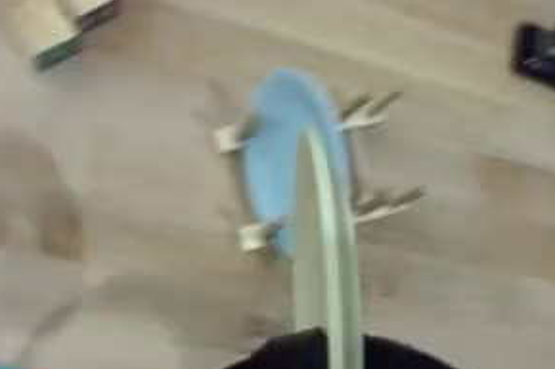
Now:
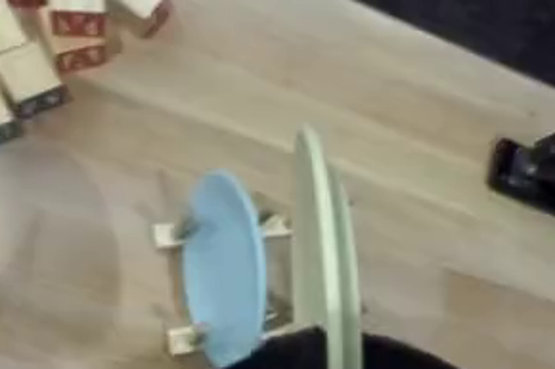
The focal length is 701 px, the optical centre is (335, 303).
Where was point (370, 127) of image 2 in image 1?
[399, 20]
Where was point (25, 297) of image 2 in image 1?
[105, 208]
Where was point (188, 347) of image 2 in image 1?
[257, 243]
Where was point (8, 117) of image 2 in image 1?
[70, 34]
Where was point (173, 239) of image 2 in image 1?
[234, 142]
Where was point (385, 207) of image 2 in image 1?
[420, 98]
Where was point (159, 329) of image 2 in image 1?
[227, 229]
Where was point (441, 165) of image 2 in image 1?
[467, 54]
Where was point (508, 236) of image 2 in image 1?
[533, 118]
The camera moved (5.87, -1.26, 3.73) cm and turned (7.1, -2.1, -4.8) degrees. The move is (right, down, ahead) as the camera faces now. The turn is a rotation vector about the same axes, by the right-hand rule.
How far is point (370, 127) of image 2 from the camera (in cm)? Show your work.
In image 1: (399, 20)
Lens distortion: small
With the camera's turn undone = (399, 20) rotated by (-7.1, 2.1, 4.8) degrees = (441, 123)
Shift in x = 441 - 370 = 71 px
Pixels from centre = 441 - 335 = 106 px
Depth = (focal length * move right - pixels from centre * move ahead) / shift = (701 * 5.87 - 106 * 3.73) / 71 = (4114.87 - 395.38) / 71 = 3719.49 / 71 = 52.4 cm
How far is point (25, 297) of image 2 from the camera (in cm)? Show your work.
In image 1: (105, 208)
Lens distortion: small
With the camera's turn undone = (105, 208) rotated by (-7.1, 2.1, 4.8) degrees = (140, 279)
Shift in x = 140 - 25 = 115 px
Pixels from centre = 140 - 335 = -195 px
Depth = (focal length * move right - pixels from centre * move ahead) / shift = (701 * 5.87 - (-195) * 3.73) / 115 = (4114.87 - (-727.35)) / 115 = 4842.22 / 115 = 42.1 cm
